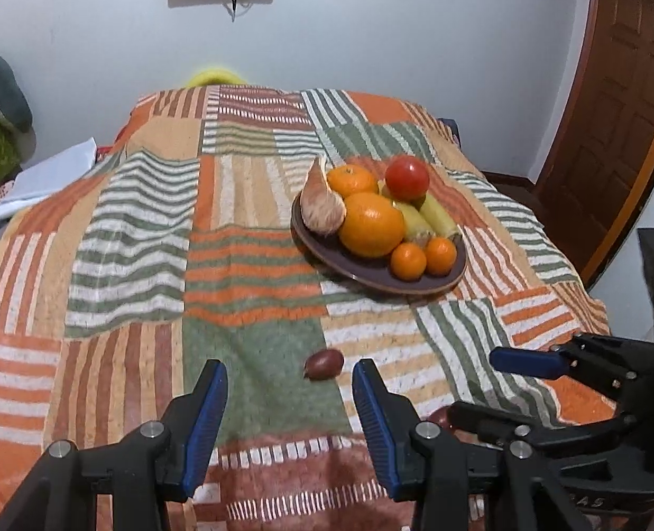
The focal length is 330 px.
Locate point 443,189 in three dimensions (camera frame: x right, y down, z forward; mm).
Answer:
(184, -120, 481)

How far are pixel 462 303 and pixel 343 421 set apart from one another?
174mm

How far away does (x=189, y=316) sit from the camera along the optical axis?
0.227 metres

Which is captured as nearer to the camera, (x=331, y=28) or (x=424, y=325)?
(x=424, y=325)

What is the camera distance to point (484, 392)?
22.6 centimetres

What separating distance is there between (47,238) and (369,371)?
0.321 metres

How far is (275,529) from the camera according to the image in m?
0.130

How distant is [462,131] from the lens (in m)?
1.668

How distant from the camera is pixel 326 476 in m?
0.154

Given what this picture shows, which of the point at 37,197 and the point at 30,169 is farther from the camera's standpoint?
the point at 30,169

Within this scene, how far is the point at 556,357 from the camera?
16.3 cm

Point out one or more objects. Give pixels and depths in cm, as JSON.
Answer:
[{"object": "pale peeled wedge", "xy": [321, 198], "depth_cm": 30.9}, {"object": "big orange", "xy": [371, 225], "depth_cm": 28.5}, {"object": "dark round plate", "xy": [328, 257], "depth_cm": 29.2}, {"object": "red tomato-like fruit", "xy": [407, 178], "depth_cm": 33.1}]

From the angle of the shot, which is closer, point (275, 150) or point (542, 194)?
point (275, 150)

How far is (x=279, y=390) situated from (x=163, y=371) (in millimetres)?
80

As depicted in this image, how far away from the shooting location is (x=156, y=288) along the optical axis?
24.0 cm

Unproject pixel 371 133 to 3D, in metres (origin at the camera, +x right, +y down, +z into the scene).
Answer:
(0.085, -0.239, 0.556)

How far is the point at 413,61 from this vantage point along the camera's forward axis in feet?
4.294

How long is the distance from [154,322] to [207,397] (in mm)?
157
